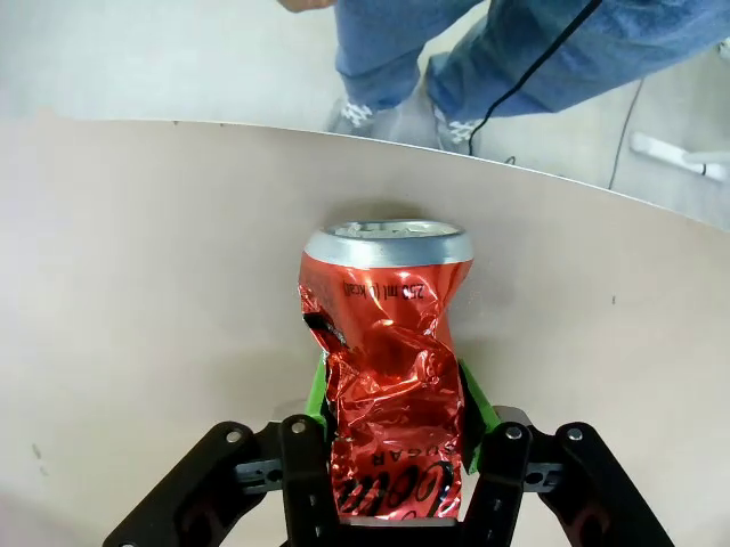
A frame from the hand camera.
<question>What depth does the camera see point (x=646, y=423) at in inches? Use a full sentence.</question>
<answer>The scene depth at point (x=646, y=423) is 6.8 inches.</answer>
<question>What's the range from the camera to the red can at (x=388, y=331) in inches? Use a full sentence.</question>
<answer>The distance between the lens and the red can at (x=388, y=331) is 4.3 inches.</answer>
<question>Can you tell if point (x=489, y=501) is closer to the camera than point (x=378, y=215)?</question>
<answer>yes</answer>
